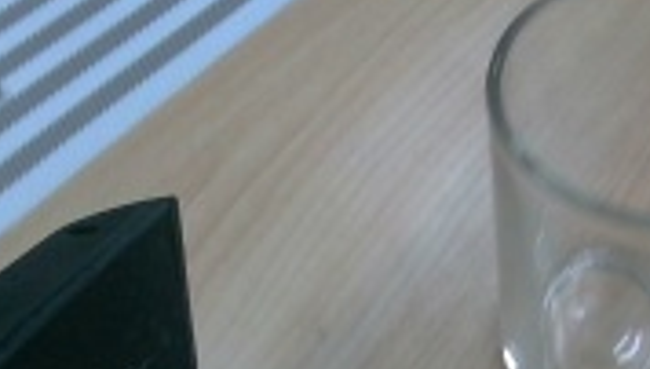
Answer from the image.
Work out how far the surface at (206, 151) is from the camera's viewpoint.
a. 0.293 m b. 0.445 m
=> a
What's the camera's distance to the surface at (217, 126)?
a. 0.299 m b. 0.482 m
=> a
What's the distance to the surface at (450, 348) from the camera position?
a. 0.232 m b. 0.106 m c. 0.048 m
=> a
